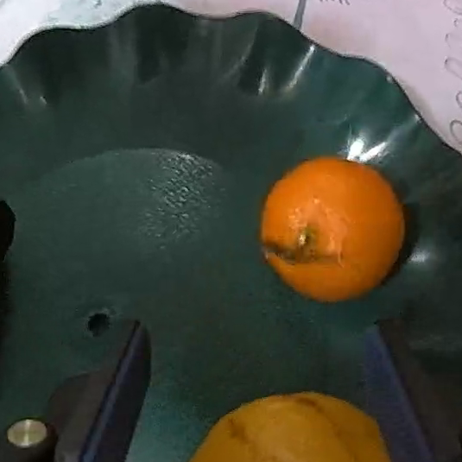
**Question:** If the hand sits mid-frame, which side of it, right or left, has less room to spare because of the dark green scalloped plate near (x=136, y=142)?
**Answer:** left

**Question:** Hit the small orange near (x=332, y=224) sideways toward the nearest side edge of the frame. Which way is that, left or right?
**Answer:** right

